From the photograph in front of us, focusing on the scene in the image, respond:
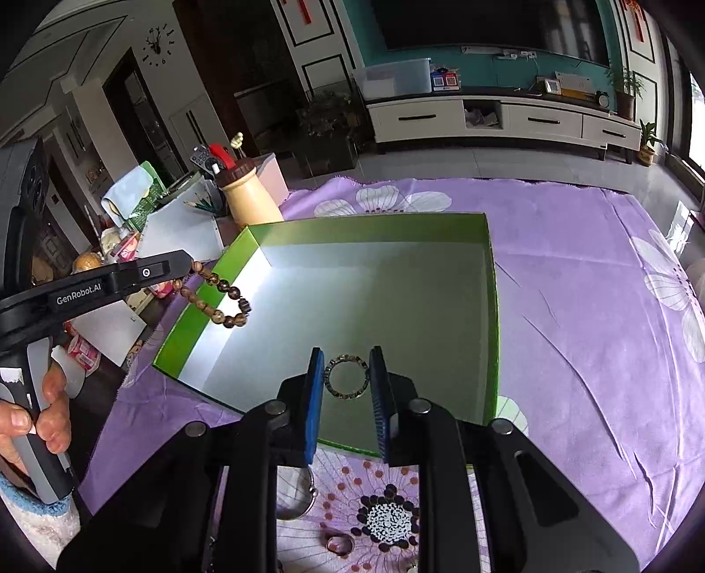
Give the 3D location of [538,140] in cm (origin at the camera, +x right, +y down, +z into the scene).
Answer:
(122.6, -94.1, 124.6)

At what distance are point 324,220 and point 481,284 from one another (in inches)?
6.88

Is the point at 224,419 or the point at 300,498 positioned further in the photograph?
the point at 224,419

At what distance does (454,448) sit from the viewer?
5.7 centimetres

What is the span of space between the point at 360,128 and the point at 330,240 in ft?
5.64

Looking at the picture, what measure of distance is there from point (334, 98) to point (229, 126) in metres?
1.22

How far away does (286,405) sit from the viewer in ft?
0.26

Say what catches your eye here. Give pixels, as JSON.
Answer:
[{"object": "silver bangle", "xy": [303, 498]}, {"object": "small dark beaded ring bracelet", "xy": [346, 376]}]

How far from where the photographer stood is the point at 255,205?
14.12 inches

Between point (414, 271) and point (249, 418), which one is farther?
point (414, 271)

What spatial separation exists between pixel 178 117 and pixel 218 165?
270.7 cm

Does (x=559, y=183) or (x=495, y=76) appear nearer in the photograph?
(x=559, y=183)

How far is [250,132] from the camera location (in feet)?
8.48

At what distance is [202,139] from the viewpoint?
2194 mm

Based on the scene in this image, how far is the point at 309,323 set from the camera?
28.1 cm

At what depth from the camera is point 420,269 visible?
0.29 metres

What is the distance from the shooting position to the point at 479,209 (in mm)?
340

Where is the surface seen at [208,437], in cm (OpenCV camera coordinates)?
(-4.1, 4.4, 6.3)
